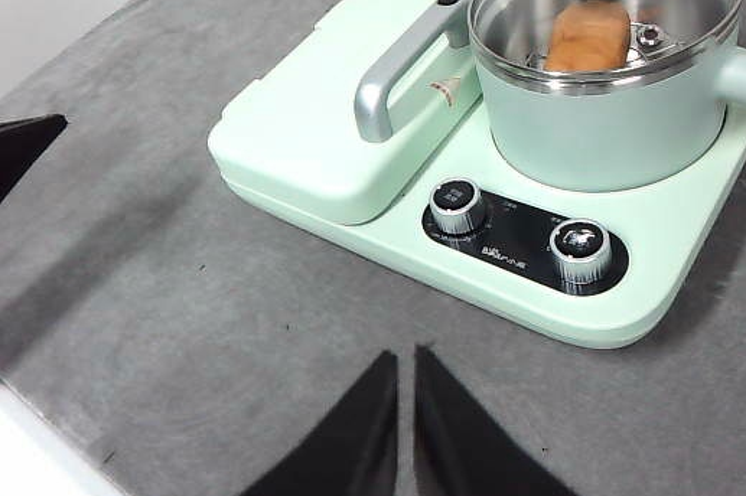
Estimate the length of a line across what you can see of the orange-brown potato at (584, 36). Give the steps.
True size ≈ 4.4 cm
Endpoints: (551, 36), (629, 36)
Size in the image = 629 - 551 = 78 px
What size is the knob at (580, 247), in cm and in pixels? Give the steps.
True size ≈ 3.7 cm
Endpoints: (580, 219), (580, 283)
Size in the image = 283 - 219 = 64 px
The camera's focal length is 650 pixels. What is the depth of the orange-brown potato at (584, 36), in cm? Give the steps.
Depth = focal length · true size / size in the image = 650 · 4.4 / 78 = 36.7 cm
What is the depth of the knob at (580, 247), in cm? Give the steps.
Depth = focal length · true size / size in the image = 650 · 3.7 / 64 = 37.6 cm
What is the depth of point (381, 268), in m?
0.483
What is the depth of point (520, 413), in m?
0.384
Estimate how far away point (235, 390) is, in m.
0.447
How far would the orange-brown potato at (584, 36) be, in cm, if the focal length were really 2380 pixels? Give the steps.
Depth = focal length · true size / size in the image = 2380 · 4.4 / 78 = 134.3 cm
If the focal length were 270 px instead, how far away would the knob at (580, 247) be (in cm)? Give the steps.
Depth = focal length · true size / size in the image = 270 · 3.7 / 64 = 15.6 cm
